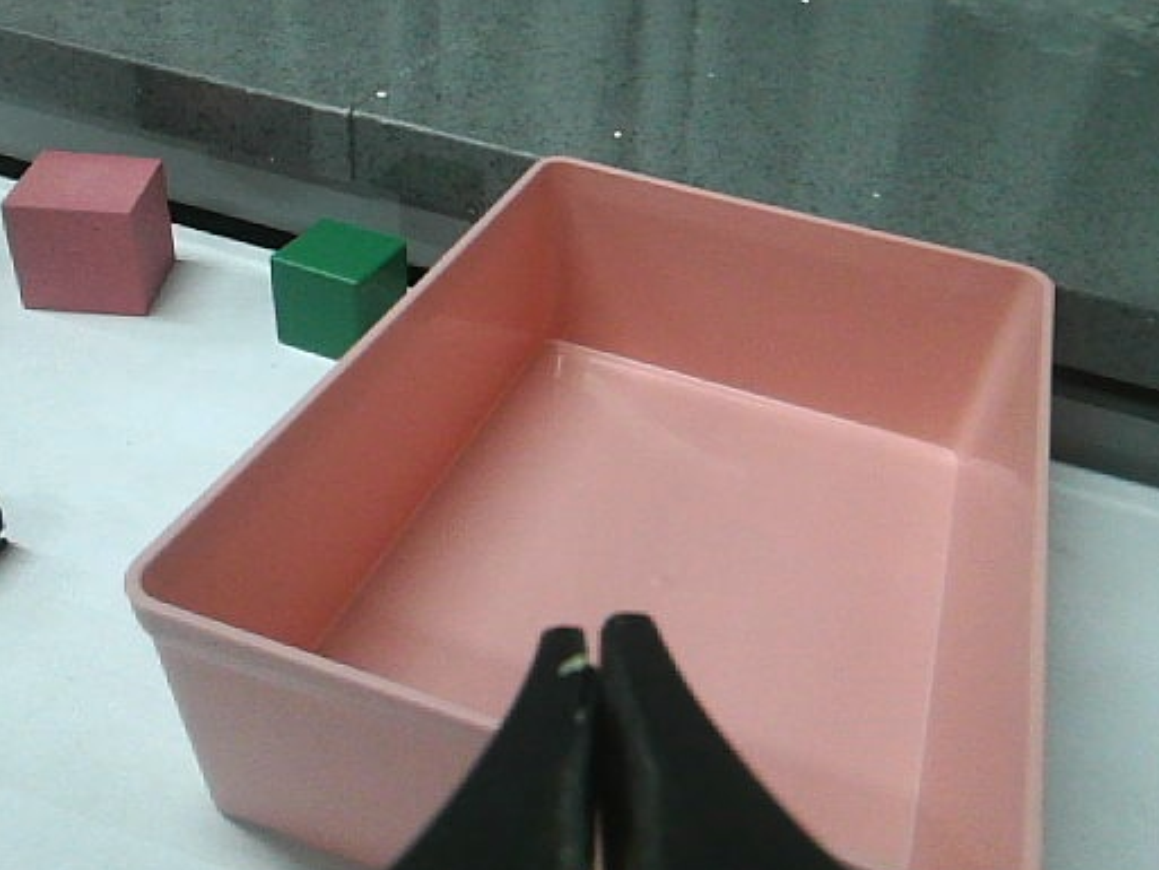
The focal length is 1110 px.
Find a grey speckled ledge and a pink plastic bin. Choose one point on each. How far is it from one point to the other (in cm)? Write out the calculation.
Grey speckled ledge: pixel (1110, 134), depth ≈ 66.4 cm
Pink plastic bin: pixel (744, 423), depth ≈ 54.3 cm
Offset in the image plane ≈ 28.8 cm
Depth offset = 66.4 − 54.3 = 12.1 cm
Straight-line distance = √(offset in the image plane² + depth offset²) = √(28.8² + 12.1²) = 31.2 cm
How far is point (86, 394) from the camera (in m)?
0.52
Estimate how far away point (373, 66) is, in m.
0.61
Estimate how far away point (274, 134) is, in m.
0.59
